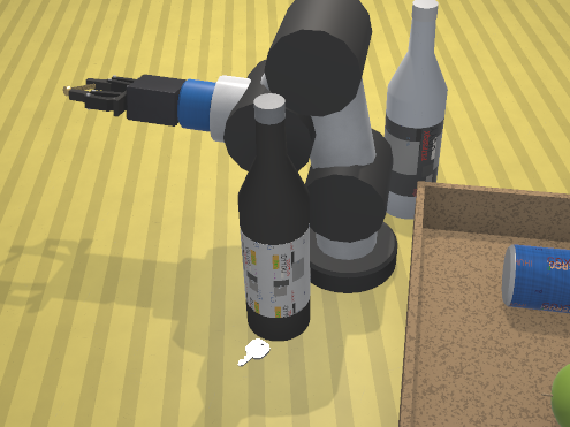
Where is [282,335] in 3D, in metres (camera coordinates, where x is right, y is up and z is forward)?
(-0.003, -0.142, 0.872)

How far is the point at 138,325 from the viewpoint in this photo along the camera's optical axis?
903mm

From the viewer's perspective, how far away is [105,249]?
101.2 centimetres

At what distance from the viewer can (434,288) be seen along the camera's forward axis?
935 mm

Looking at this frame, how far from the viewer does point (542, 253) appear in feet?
2.856

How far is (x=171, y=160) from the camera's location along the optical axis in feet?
3.843

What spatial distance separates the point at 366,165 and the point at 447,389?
0.859 feet

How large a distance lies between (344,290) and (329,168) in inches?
6.64

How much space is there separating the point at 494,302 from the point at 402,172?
0.681 ft

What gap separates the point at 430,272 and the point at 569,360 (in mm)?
197

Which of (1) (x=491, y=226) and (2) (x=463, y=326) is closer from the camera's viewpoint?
(2) (x=463, y=326)

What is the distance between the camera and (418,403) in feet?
2.634

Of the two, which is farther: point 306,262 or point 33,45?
point 33,45

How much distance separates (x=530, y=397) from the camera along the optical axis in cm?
80.5

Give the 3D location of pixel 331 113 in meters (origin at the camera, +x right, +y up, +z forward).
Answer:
(0.048, 0.105, 0.785)

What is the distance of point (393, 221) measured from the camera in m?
1.042
